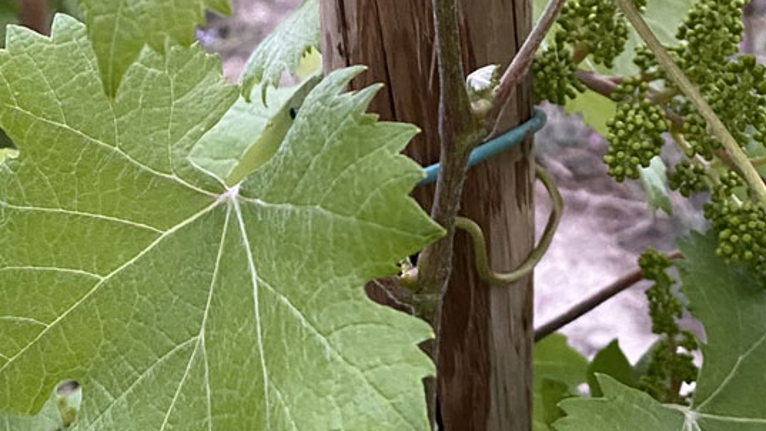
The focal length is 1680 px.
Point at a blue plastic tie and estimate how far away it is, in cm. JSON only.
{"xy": [494, 144], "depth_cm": 52.3}
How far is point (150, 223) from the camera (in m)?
0.472
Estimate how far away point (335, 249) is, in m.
0.441
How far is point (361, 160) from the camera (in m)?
0.442
